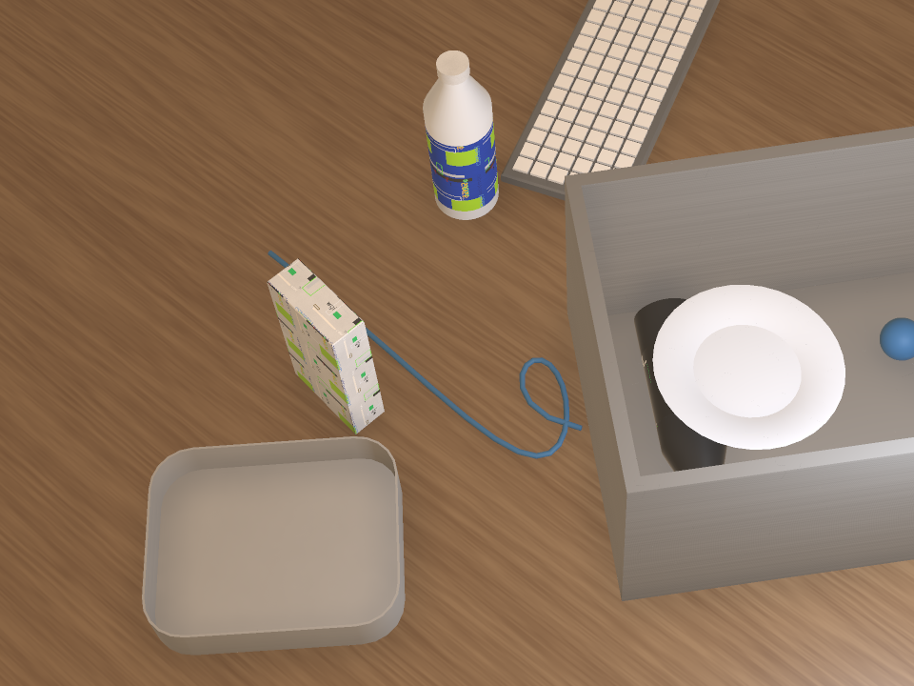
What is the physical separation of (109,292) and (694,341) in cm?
58.3

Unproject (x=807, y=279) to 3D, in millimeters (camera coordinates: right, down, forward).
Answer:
(335, -60, 1544)

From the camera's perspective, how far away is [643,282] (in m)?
1.512

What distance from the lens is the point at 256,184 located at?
1.667 meters

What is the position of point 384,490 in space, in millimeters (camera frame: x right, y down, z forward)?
(-66, 134, 1477)

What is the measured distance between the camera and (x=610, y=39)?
171.1 centimetres

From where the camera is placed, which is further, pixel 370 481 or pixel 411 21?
pixel 411 21

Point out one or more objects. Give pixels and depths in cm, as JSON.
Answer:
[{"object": "plate", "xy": [748, 367], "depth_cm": 144.6}]

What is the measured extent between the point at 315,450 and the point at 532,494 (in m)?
0.202

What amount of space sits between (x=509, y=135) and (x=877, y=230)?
1.306 feet

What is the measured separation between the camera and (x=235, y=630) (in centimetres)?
141.8

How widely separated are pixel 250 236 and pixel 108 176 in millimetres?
176

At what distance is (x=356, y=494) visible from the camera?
58.14 inches

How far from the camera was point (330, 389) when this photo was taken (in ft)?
4.837

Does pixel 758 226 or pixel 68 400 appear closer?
pixel 758 226

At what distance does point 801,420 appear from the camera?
4.623 ft

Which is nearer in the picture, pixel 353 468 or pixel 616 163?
pixel 353 468

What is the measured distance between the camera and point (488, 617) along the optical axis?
1.411 meters
